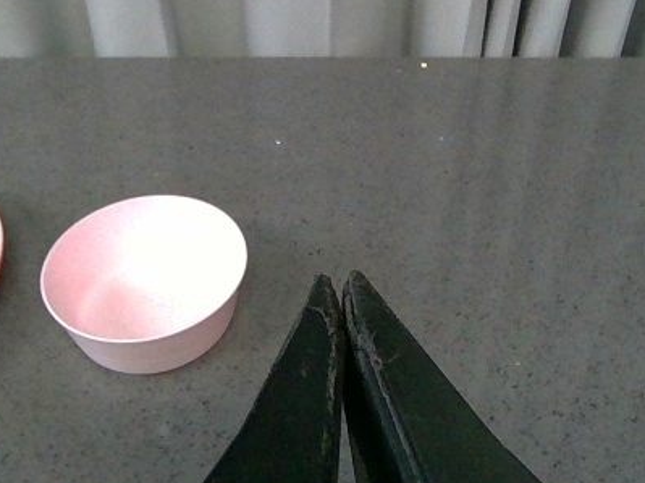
- What's the bowl's width?
1. 22 centimetres
2. 12 centimetres
- 2. 12 centimetres
